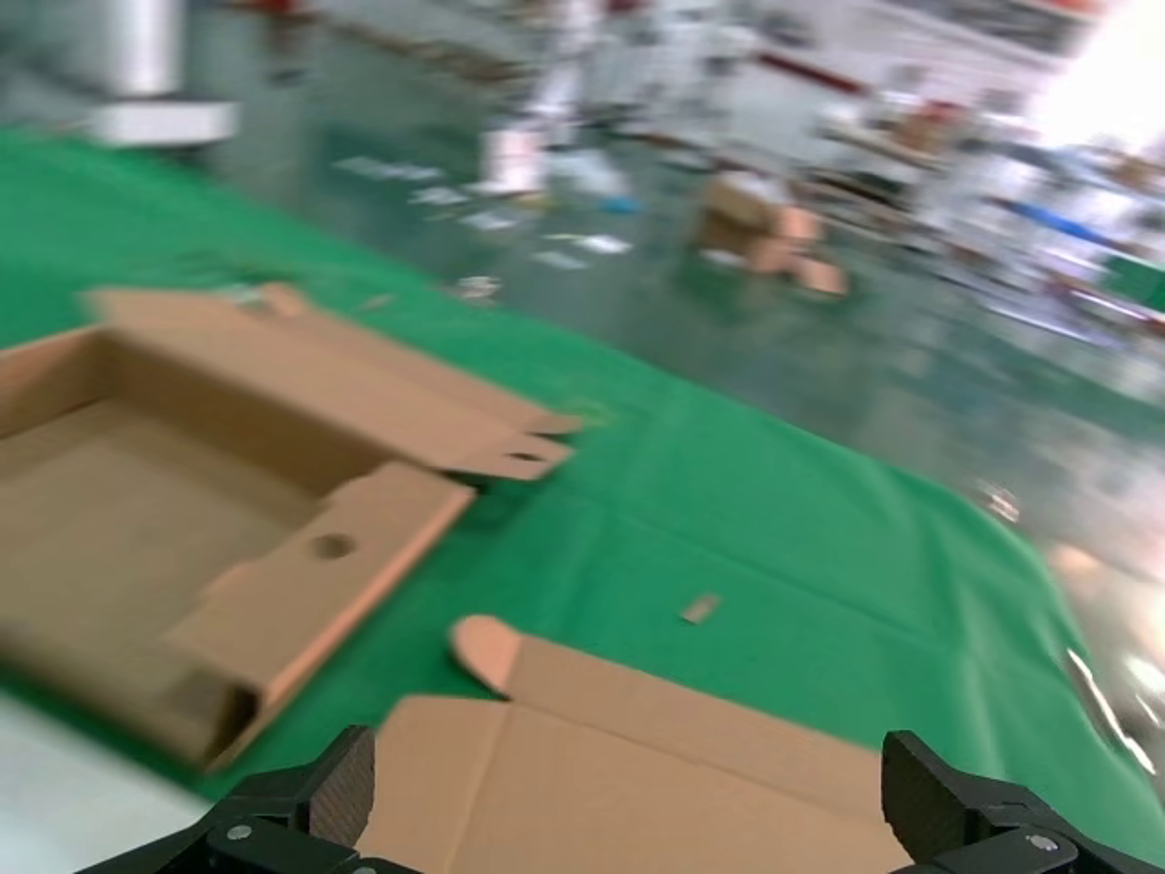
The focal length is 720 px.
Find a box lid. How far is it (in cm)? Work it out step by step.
Pixel: (357, 381)
Opposite edges: (140, 291), (556, 464)
Size in pixels = √((556 − 140)² + (464 − 291)²) = 451 px
Physical size ≈ 32.0 cm
Distance from the camera = focal length × physical size / size in pixels = 720 × 32.0 / 451 = 51.1 cm
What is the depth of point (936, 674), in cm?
47.3
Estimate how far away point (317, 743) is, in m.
0.30
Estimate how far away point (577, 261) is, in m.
3.38
